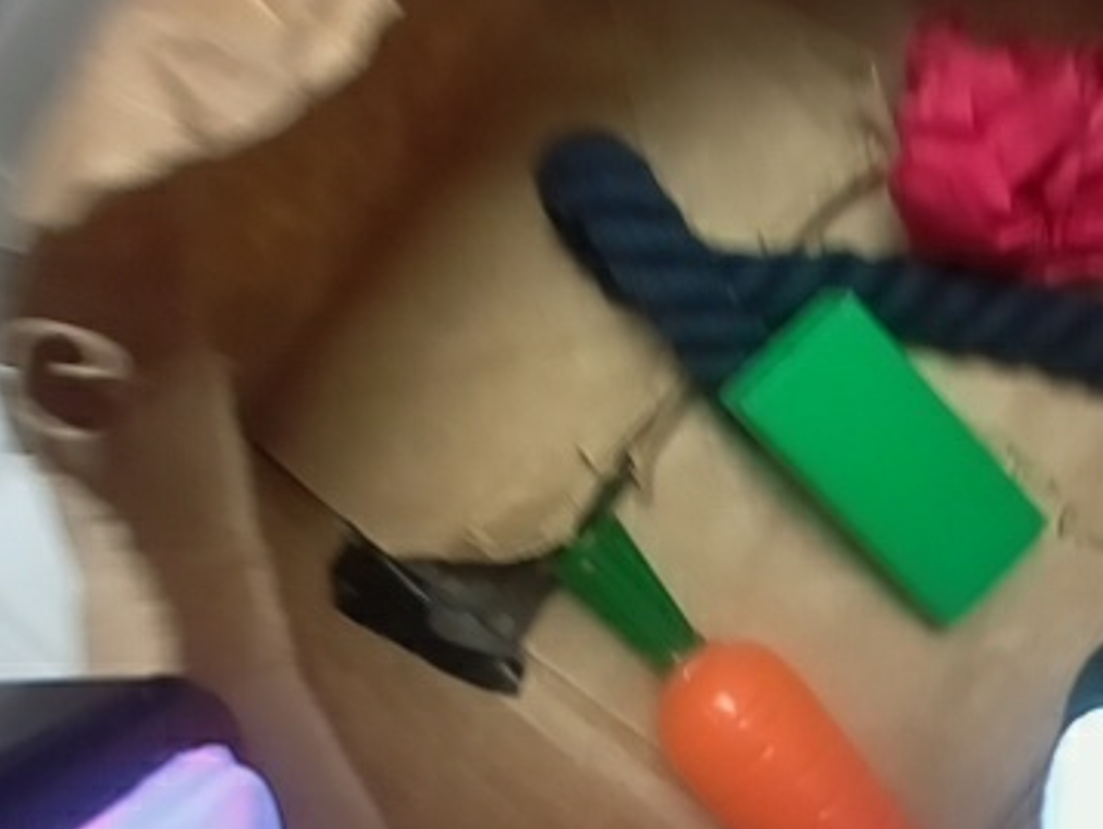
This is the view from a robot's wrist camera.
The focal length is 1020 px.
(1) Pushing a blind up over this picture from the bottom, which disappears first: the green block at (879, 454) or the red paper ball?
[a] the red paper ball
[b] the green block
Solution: [b] the green block
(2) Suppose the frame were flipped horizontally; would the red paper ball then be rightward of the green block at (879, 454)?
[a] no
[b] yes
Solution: [a] no
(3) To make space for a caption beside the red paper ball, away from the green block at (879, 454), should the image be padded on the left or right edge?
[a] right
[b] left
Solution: [a] right
